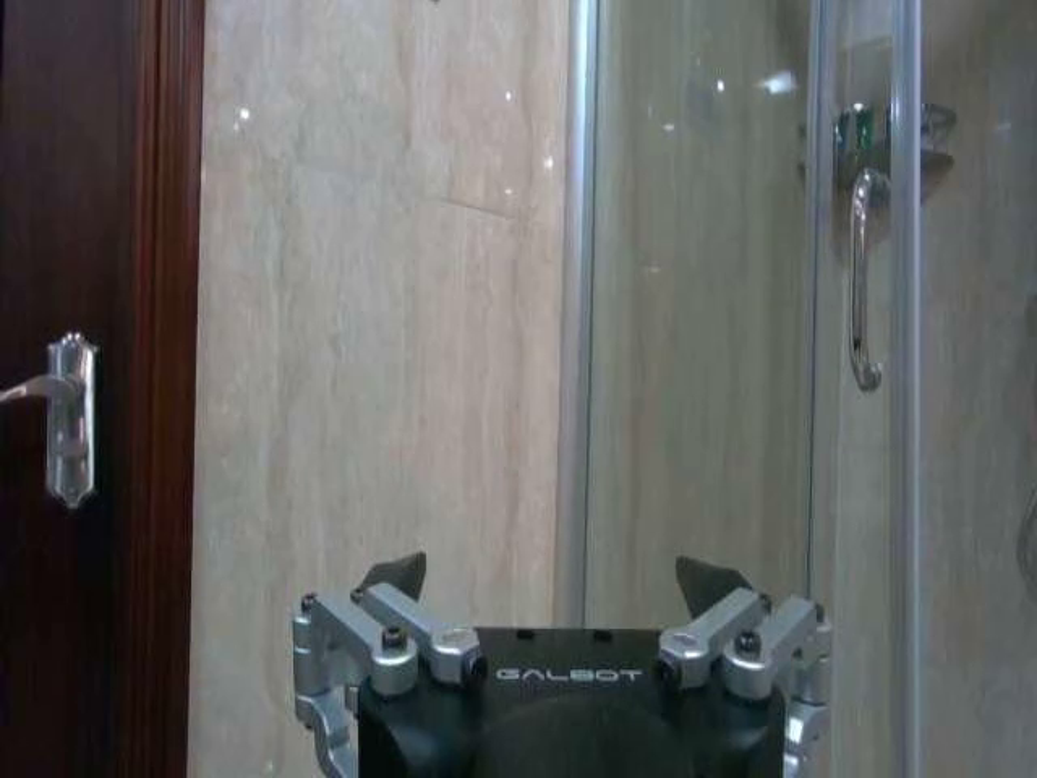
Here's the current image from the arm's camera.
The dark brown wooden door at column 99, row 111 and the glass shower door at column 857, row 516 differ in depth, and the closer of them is the glass shower door.
